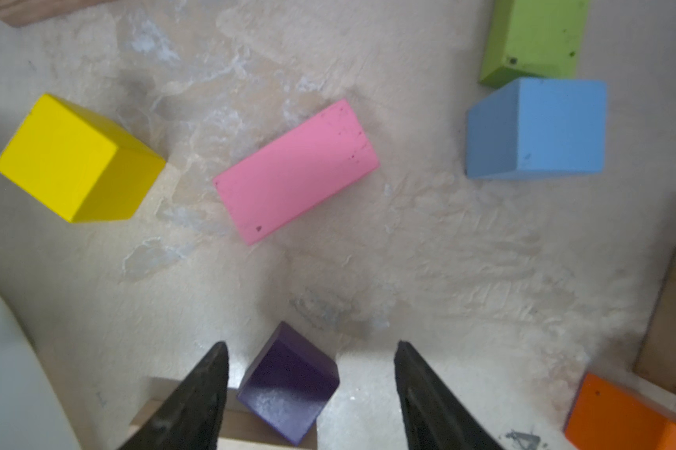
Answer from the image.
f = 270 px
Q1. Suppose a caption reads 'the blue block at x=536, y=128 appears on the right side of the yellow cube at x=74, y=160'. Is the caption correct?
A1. yes

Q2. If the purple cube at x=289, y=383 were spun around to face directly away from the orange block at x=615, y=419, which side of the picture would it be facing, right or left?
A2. left

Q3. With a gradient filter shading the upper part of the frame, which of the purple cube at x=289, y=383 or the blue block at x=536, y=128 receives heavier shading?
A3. the blue block

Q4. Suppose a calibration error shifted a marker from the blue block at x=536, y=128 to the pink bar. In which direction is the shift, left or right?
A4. left

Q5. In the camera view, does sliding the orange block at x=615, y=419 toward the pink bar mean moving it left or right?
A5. left

